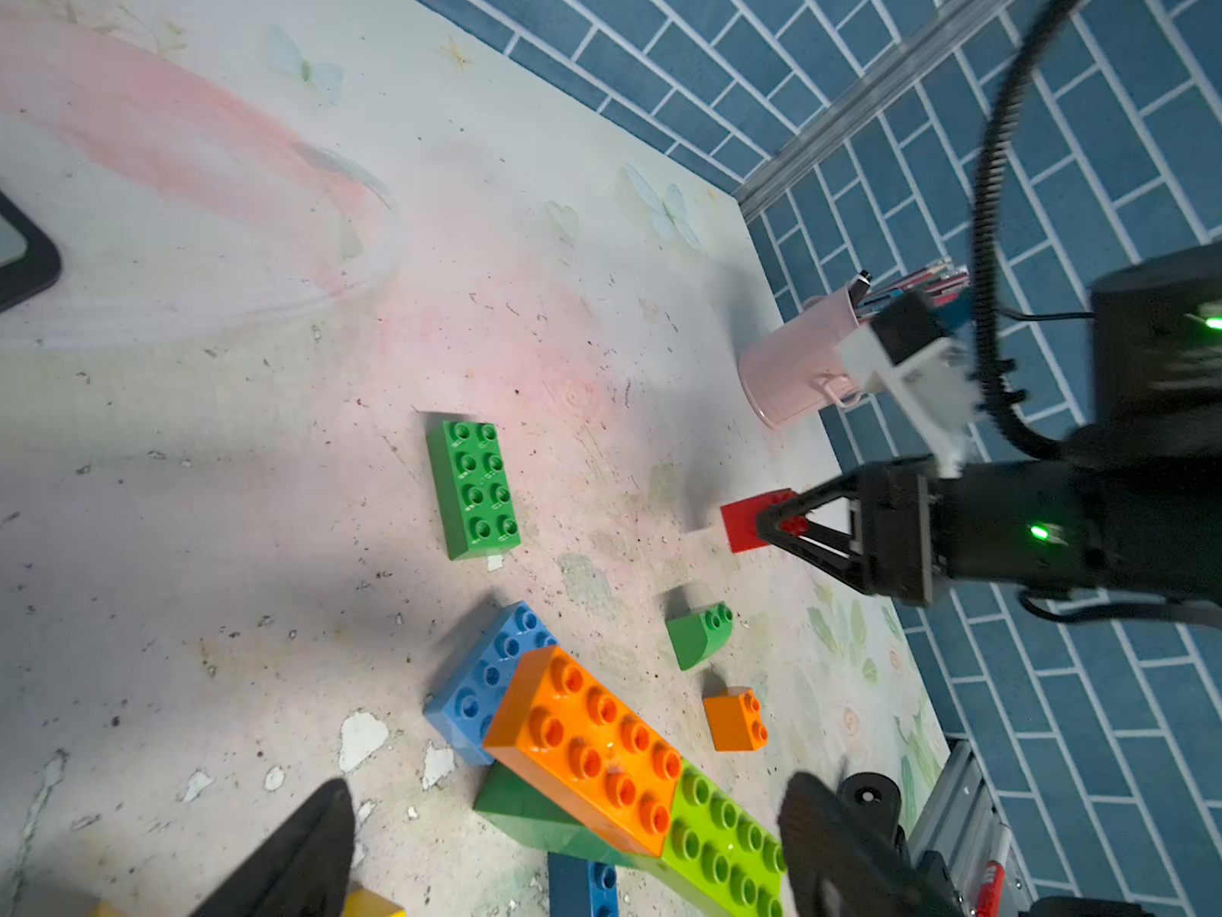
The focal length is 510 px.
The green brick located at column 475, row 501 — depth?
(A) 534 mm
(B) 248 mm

(B) 248 mm

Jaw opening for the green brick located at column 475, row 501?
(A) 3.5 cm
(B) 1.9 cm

(A) 3.5 cm

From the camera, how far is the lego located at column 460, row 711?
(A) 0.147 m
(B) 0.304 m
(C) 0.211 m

(C) 0.211 m

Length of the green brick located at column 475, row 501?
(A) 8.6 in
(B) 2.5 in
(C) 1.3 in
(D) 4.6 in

(B) 2.5 in

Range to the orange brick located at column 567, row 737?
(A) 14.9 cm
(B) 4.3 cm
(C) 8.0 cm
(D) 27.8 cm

(A) 14.9 cm

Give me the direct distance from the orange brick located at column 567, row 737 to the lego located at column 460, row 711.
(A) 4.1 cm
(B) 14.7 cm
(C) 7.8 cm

(C) 7.8 cm

